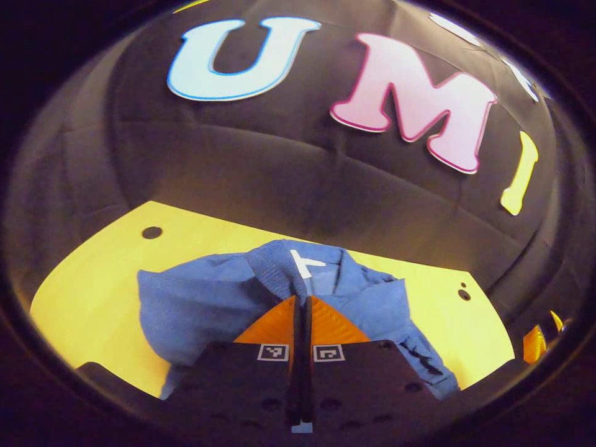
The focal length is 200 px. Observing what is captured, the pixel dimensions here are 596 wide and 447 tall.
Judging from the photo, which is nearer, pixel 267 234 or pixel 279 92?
pixel 279 92

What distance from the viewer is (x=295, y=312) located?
0.119 meters

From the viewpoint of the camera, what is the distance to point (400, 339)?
22.9 cm

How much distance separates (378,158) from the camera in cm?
33.1

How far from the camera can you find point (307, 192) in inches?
15.81

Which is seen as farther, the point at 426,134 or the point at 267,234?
the point at 267,234

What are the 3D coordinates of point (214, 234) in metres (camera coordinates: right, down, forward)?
(-0.199, 0.028, 0.442)

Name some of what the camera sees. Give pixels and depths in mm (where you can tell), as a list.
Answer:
- black cloth wall (288, 174): 384 mm
- blue garment (203, 303)
- yellow wooden table (84, 292)

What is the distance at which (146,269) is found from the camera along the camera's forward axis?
303 millimetres

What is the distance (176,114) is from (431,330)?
2.465 ft

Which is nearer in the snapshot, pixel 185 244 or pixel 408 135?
pixel 408 135

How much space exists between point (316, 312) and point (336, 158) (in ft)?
1.035

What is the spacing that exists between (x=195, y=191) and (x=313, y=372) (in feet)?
1.568

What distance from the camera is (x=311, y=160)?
0.364m

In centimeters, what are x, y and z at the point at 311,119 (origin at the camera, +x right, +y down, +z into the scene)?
(2.5, -21.6, 31.7)

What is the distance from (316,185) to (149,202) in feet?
1.622

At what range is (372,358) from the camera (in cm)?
6.2

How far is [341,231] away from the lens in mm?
446
